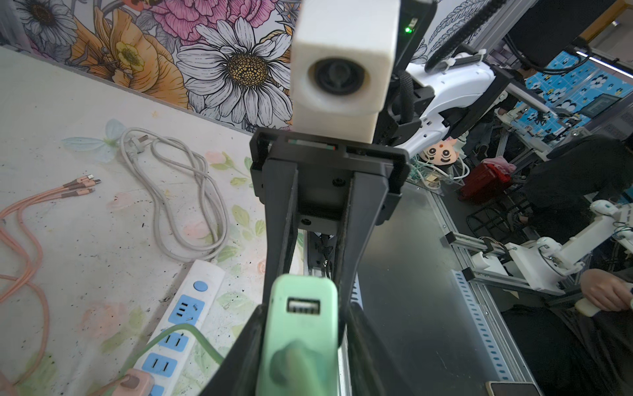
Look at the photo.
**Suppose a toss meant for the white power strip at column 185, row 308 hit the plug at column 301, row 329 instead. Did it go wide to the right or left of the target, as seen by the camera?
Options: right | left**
right

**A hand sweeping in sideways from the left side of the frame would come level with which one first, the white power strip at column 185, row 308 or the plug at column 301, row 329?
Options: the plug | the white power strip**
the white power strip

